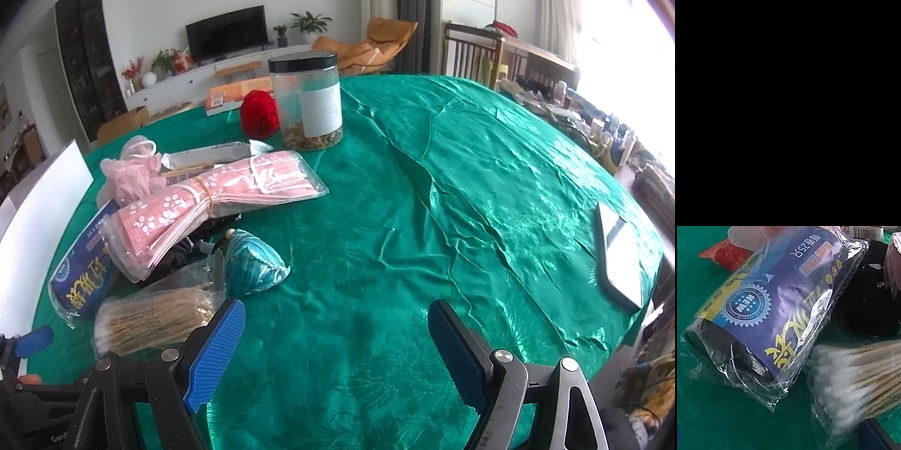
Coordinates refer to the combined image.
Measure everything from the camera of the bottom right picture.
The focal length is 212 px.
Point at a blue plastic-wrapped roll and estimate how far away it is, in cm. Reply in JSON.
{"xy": [775, 315], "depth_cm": 9.1}
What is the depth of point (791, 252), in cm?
10.3
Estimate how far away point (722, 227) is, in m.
0.279
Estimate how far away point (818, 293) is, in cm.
10.4
